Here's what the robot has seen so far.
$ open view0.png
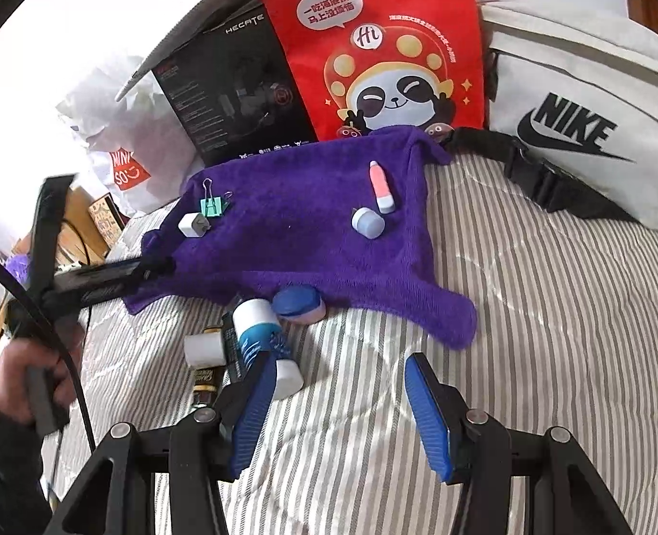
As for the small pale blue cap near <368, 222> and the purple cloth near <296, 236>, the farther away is the purple cloth.
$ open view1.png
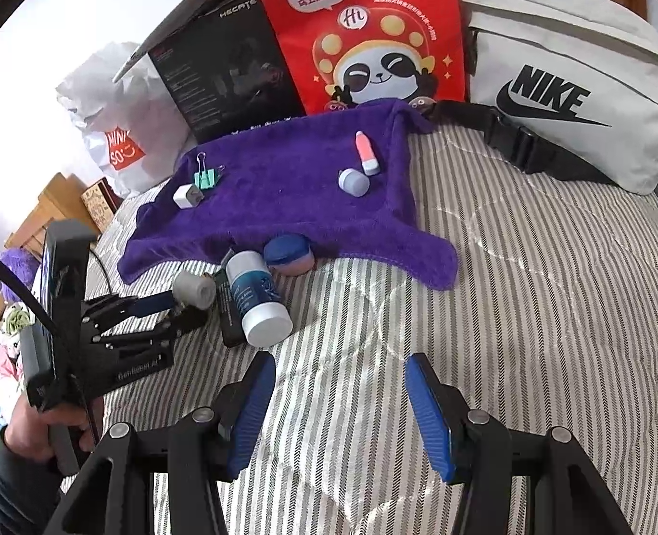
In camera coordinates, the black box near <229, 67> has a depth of 345 mm.
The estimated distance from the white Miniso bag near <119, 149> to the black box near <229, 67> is 232 mm.
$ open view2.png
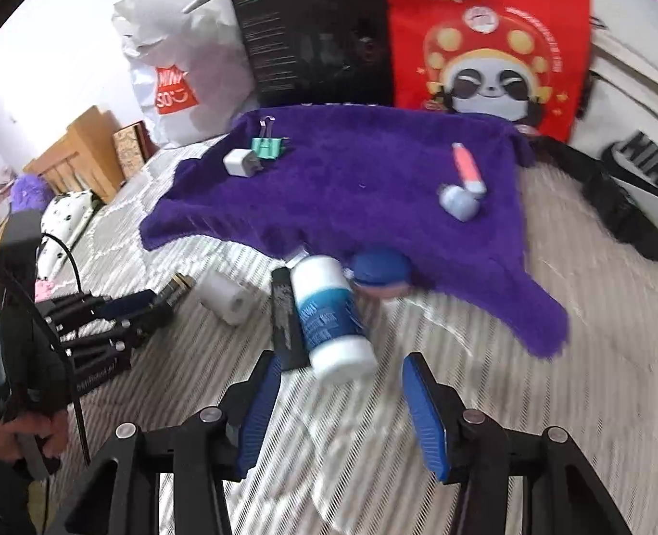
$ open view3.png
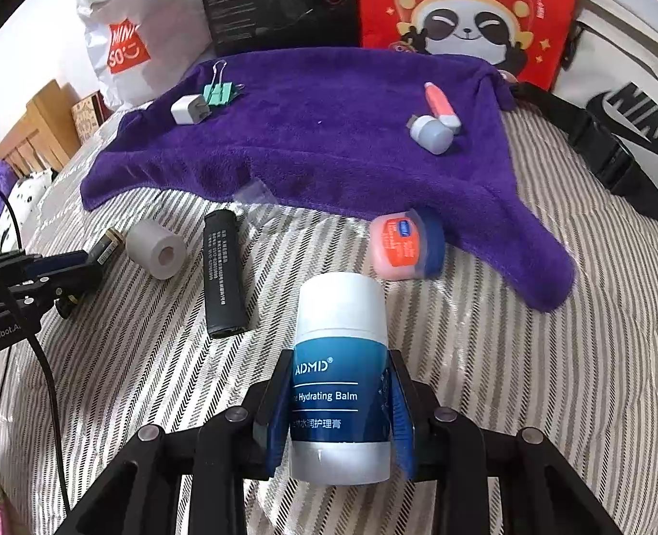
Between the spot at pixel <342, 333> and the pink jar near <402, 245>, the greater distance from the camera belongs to the pink jar near <402, 245>.
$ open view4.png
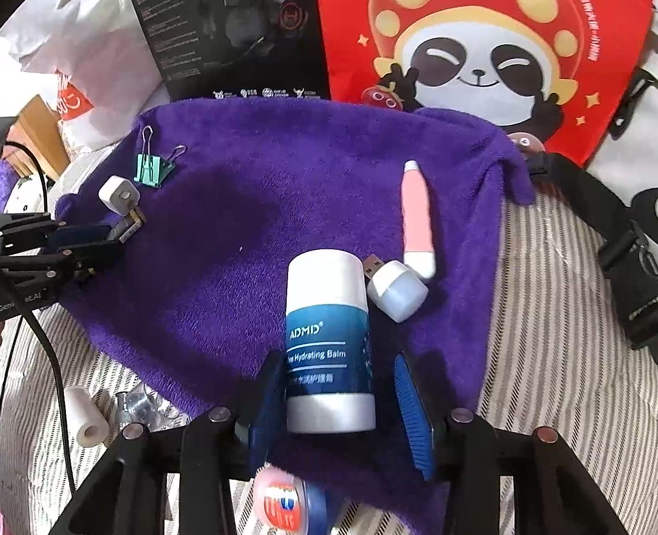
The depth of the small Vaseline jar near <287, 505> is 92 mm.
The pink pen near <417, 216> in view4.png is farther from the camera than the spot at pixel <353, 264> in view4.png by 34 mm.
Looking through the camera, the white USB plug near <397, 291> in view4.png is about 130 mm away.
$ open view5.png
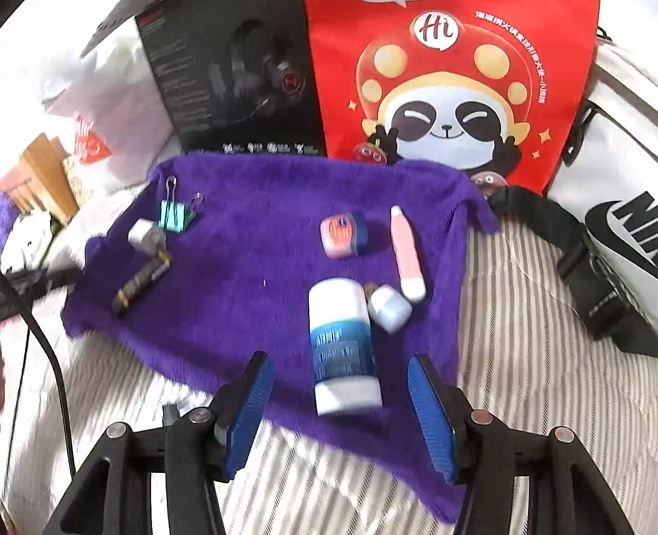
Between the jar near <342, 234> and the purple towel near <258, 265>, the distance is 74 mm.
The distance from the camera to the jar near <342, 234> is 219 mm.
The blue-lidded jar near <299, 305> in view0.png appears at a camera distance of 214 mm.
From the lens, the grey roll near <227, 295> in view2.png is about 194 mm away.
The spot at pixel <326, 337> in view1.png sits 212 mm from the camera.
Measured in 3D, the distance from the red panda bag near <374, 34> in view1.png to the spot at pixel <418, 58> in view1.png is 63 mm.
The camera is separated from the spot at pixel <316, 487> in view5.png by 140 mm.
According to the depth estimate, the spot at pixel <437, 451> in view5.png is 70 mm from the camera.
